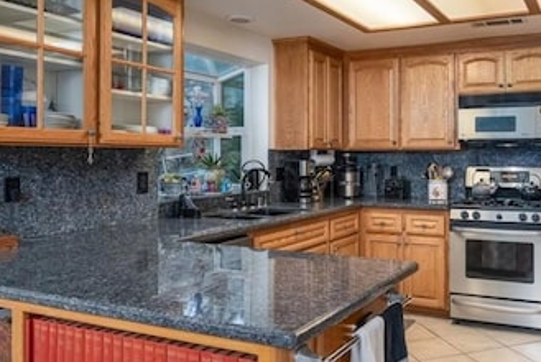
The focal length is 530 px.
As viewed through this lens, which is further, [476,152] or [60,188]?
[476,152]

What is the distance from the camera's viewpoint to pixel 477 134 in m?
4.12

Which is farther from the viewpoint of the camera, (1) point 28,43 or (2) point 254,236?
(2) point 254,236

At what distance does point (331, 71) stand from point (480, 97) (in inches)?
51.3

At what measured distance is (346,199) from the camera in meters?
4.68

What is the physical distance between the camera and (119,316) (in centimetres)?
152

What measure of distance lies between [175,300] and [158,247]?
901 millimetres

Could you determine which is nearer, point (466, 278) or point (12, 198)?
point (12, 198)

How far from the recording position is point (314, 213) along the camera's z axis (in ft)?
12.4

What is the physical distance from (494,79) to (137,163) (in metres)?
2.79

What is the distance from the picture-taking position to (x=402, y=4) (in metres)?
3.23

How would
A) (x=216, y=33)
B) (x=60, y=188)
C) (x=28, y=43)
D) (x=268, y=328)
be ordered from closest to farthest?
1. (x=268, y=328)
2. (x=28, y=43)
3. (x=60, y=188)
4. (x=216, y=33)

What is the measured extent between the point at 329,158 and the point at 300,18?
4.90ft

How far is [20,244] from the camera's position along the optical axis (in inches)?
101

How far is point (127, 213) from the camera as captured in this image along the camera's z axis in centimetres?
321

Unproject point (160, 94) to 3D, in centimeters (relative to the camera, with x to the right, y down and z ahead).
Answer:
(-56, -46, 295)

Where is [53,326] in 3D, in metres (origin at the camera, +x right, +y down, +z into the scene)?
(-0.63, 0.43, 1.75)

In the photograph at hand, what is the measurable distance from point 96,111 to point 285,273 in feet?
4.34

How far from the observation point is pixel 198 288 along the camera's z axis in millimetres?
1664

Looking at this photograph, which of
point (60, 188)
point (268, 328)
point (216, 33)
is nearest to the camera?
point (268, 328)

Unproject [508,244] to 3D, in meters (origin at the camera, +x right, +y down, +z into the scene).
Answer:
(1.78, 0.48, 3.75)

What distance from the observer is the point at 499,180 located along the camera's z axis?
170 inches

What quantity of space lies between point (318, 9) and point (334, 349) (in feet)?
8.08
